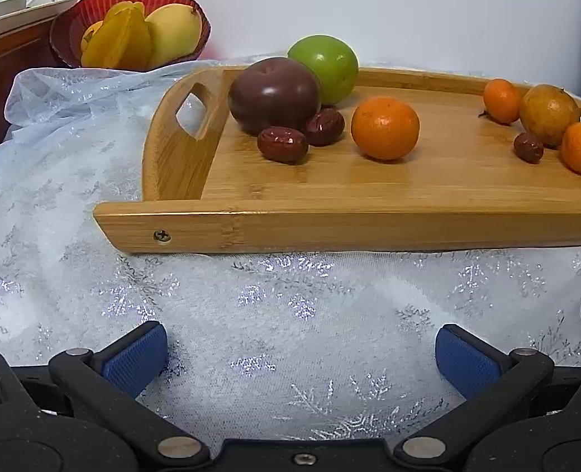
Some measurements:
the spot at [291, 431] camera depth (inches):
5
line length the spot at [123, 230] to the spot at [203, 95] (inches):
7
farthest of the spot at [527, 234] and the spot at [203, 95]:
spot at [203, 95]
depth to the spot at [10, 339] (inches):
6
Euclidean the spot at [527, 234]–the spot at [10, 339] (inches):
10
